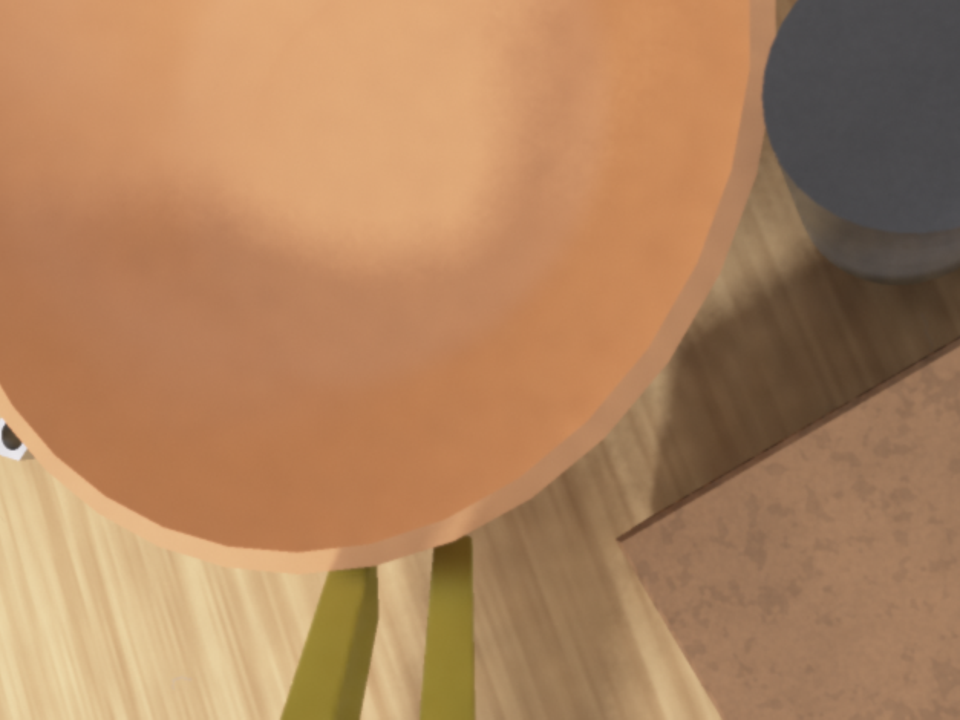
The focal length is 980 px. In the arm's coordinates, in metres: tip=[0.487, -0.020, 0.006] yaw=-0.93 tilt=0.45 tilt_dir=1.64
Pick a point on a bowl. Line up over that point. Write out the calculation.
Bowl: at (329, 238)
Spot straight below the gripper: (466, 549)
Offset right in the image ≈ -0.025 m
Offset up in the image ≈ 0.056 m
Image right, in the arm's axes = (cos(yaw), sin(yaw)) = (cos(-0.93), sin(-0.93)) = (0.598, -0.802)
Image up, in the arm's axes = (-sin(yaw), cos(yaw)) = (0.802, 0.598)
Move = offset right × image right + offset up × image up = -0.025 × (0.598, -0.802) + 0.056 × (0.802, 0.598) = (0.030, 0.054) m
Goal = tip + move = (0.487, -0.020) + (0.030, 0.054) = (0.517, 0.034) m
Length of the move = √(0.030² + 0.054²) = 0.062 m
Lined up before moving (within 0.02 m)? 0.062 ≥ 0.02, so no
